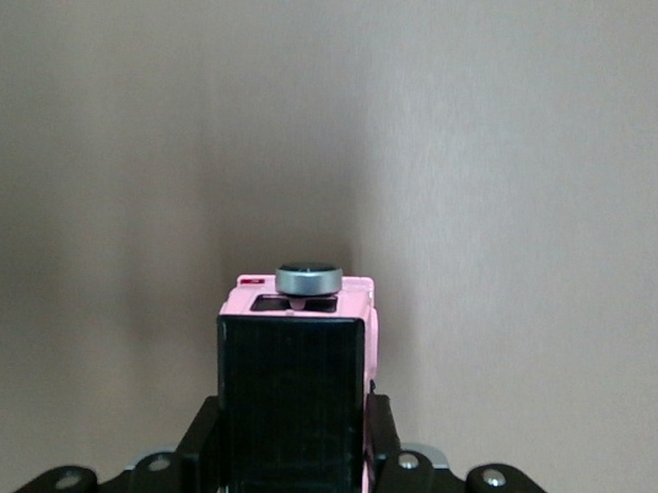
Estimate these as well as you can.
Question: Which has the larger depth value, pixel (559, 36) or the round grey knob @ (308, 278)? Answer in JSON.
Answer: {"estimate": "pixel (559, 36)"}

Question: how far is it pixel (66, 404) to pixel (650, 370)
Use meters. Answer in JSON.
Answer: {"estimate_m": 0.246}

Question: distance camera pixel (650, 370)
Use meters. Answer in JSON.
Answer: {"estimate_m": 0.194}

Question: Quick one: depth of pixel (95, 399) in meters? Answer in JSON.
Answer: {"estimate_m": 0.205}

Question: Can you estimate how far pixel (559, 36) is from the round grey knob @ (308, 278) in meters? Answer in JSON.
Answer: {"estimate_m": 0.137}

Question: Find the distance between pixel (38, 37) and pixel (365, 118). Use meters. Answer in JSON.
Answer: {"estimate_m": 0.136}

